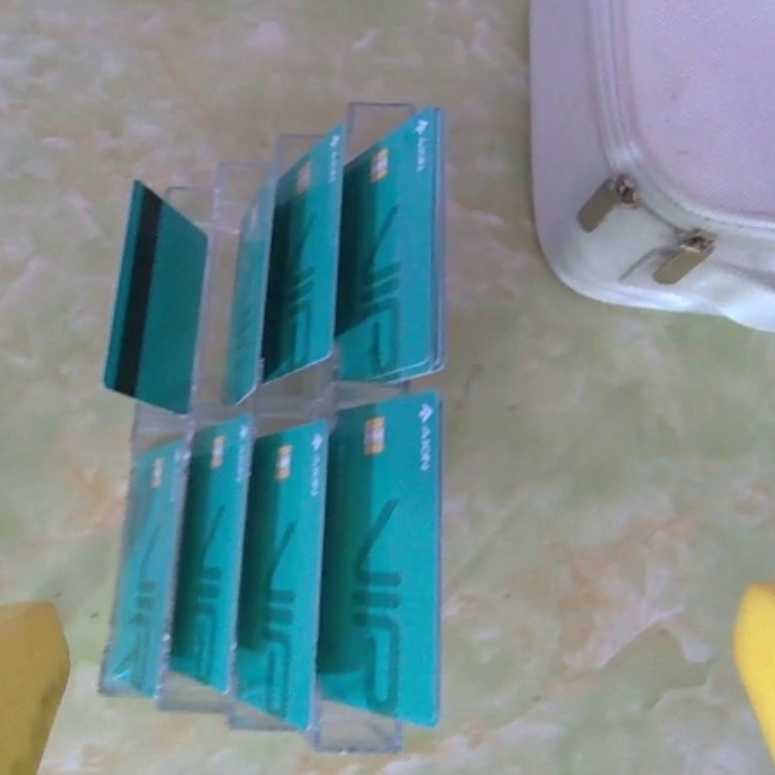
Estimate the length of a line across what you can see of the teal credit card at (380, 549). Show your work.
True size: about 8.5 cm
Edge pixels: (379, 713), (381, 401)
Size in the image = sqrt((381 - 379)^2 + (713 - 401)^2) = 312 px
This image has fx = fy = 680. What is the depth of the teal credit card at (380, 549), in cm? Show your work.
Distance = focal length * true size / size in the image = 680 * 8.5 / 312 = 18.5 cm
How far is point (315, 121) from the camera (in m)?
0.339
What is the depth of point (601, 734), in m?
0.273
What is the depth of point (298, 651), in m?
0.190
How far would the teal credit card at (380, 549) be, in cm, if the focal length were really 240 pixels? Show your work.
Distance = focal length * true size / size in the image = 240 * 8.5 / 312 = 6.5 cm
